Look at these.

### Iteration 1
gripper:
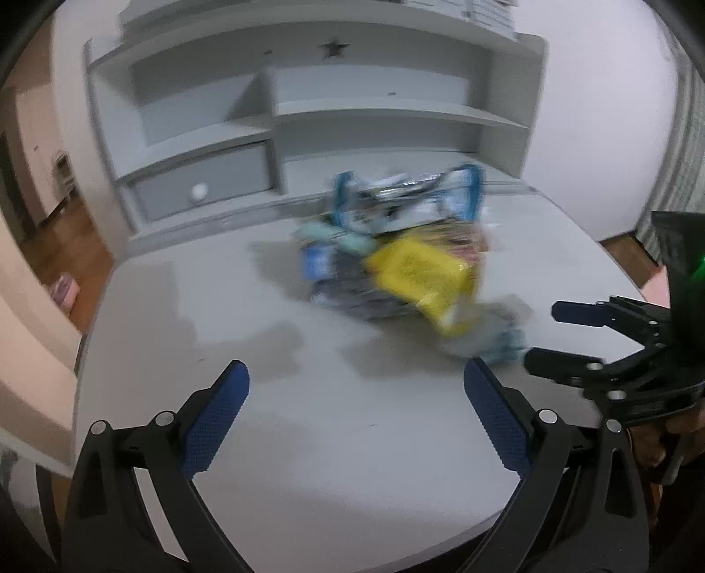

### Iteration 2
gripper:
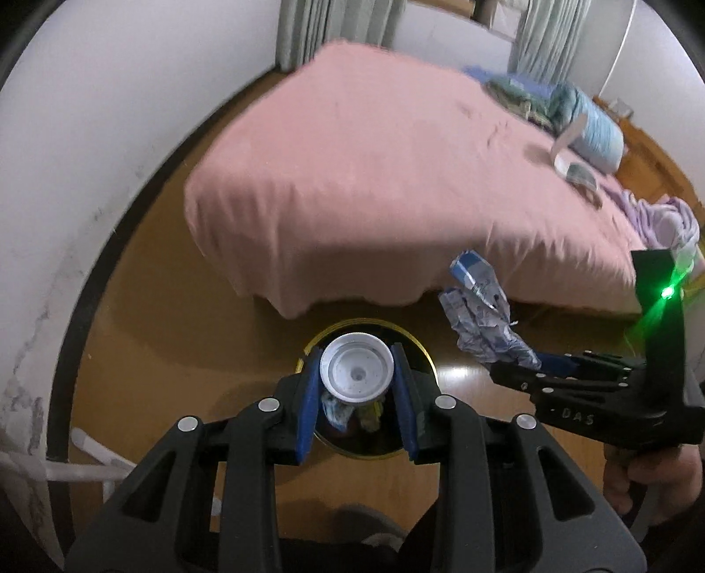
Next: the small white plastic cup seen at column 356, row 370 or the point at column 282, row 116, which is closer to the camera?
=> the small white plastic cup seen at column 356, row 370
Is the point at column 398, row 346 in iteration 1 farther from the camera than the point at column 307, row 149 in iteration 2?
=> no
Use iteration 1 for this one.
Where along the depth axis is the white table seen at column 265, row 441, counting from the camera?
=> 167 millimeters
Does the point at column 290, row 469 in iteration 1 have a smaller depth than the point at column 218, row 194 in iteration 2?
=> yes
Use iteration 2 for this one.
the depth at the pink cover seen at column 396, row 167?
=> 451 millimeters
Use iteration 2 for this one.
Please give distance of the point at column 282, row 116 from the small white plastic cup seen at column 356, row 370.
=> 588 millimeters
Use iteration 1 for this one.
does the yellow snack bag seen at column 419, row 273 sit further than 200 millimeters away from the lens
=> no
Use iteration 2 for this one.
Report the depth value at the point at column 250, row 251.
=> 411 millimeters
